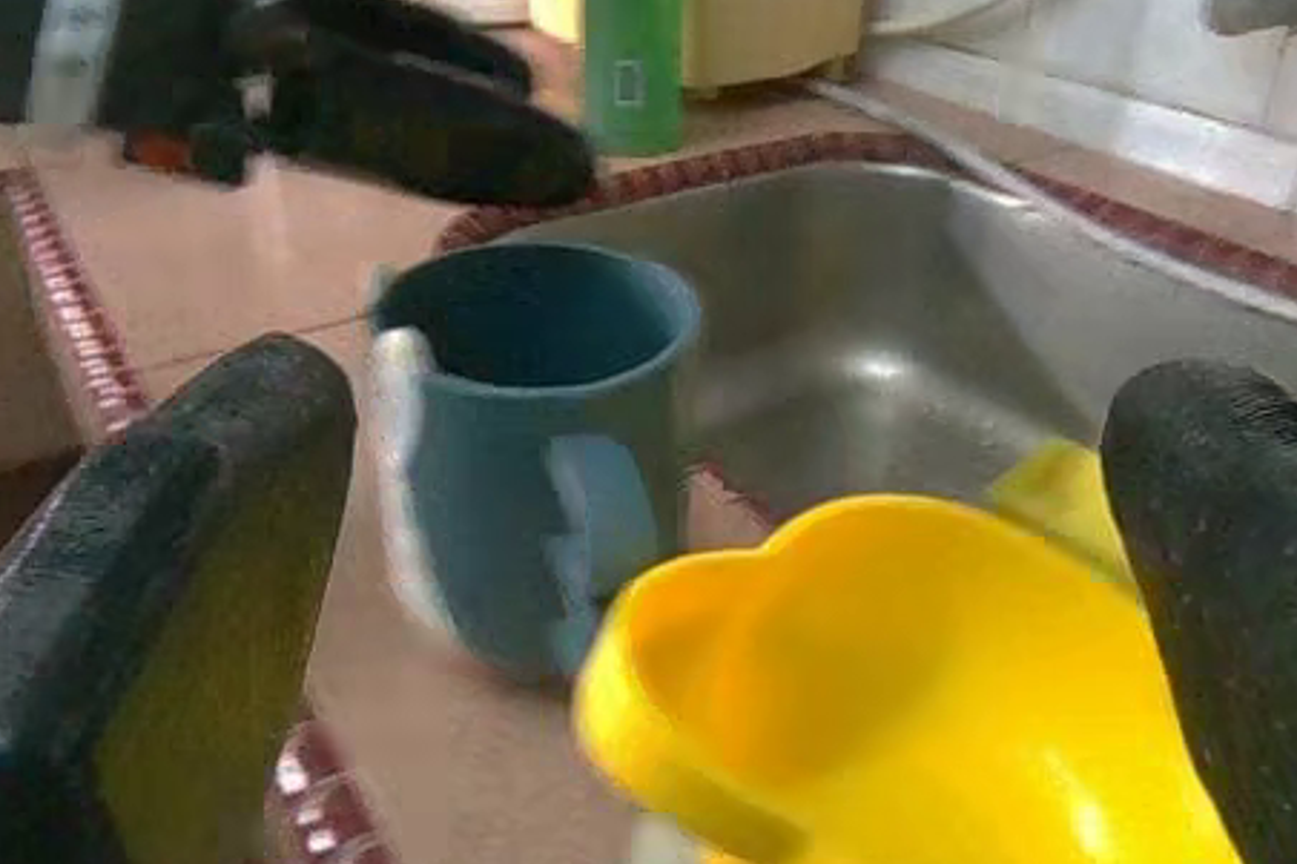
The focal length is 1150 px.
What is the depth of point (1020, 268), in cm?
65.4
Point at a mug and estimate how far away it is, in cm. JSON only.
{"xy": [563, 403], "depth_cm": 24.4}
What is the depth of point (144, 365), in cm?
45.7
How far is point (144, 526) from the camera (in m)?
0.067
